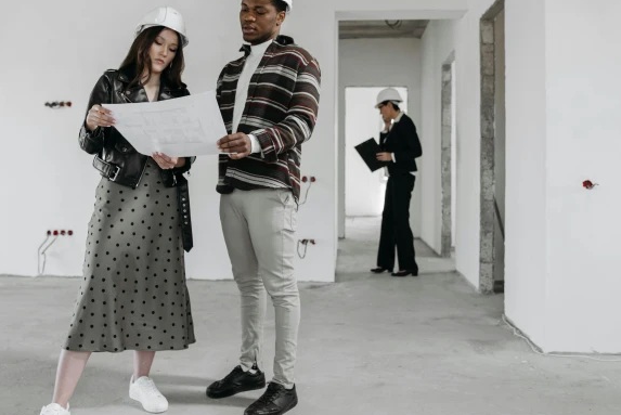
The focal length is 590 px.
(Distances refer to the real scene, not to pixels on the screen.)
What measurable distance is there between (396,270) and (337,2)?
228 centimetres

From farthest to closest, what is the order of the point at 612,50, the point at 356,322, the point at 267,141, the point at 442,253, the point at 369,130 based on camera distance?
the point at 369,130
the point at 442,253
the point at 356,322
the point at 612,50
the point at 267,141

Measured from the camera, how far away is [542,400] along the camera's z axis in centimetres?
214

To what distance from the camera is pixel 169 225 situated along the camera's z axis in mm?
1916

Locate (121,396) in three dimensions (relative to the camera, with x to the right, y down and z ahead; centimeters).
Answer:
(-68, 68, 214)

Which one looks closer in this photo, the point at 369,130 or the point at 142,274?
the point at 142,274

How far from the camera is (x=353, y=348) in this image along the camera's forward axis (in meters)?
2.79

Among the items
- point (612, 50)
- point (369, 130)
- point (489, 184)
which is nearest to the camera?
point (612, 50)

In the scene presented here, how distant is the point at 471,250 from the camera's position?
14.5ft

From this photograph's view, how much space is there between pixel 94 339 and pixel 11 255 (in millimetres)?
3392

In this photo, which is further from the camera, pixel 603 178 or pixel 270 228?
pixel 603 178

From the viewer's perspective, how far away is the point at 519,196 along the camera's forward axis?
3.10m

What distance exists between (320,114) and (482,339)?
2.20m

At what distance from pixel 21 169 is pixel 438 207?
155 inches

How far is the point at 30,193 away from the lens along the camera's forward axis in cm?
467

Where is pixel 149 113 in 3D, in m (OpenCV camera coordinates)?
(-0.45, -0.26, 1.64)

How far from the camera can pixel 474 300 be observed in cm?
389

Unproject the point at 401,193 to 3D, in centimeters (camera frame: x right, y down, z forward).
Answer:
(73, -12, 479)

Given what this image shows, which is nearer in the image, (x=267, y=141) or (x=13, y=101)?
(x=267, y=141)

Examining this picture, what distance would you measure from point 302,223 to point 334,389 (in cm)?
240

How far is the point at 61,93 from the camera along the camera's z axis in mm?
4620

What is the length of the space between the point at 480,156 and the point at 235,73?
248cm

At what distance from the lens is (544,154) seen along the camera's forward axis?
2.68 m
